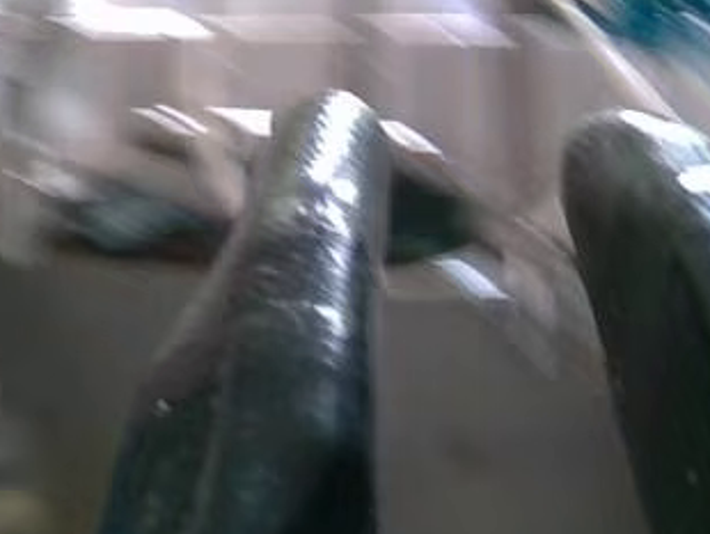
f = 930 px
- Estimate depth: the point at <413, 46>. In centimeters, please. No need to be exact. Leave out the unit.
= 51
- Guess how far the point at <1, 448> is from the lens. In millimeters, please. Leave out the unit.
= 550
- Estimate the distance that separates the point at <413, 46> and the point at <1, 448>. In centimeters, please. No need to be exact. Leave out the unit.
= 33
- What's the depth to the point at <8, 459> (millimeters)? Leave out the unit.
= 553
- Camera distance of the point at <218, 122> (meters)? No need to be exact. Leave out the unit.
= 0.52
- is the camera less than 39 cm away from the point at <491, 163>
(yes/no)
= no
